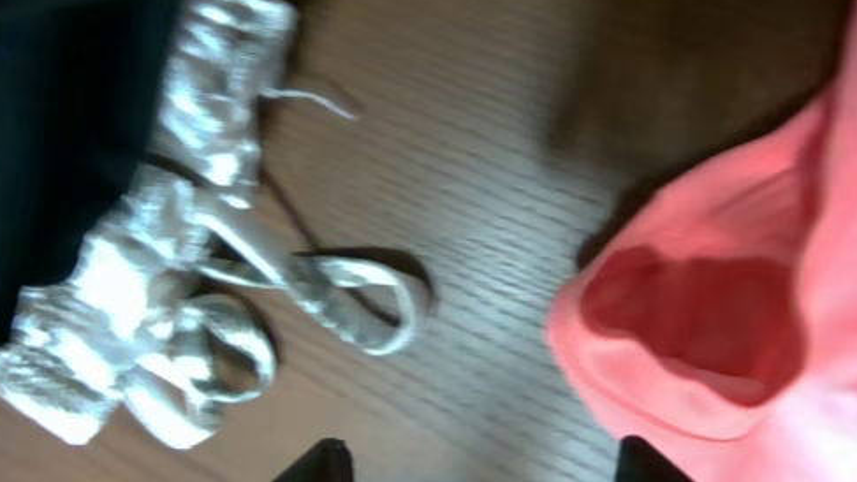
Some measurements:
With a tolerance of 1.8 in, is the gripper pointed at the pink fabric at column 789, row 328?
no
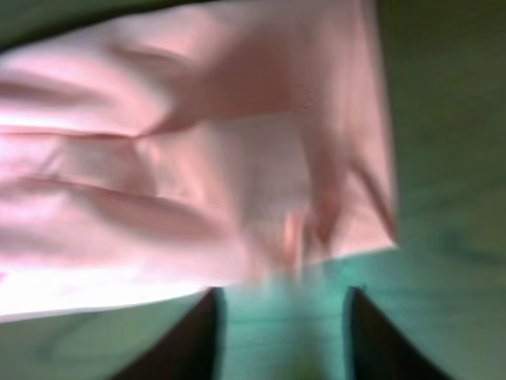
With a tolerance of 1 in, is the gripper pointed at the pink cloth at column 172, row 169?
no
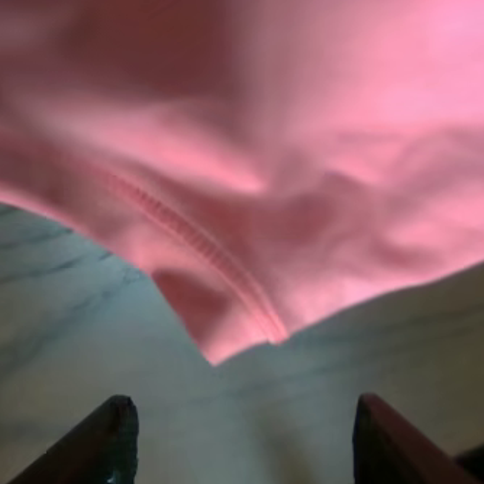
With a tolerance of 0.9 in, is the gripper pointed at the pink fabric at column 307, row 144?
no
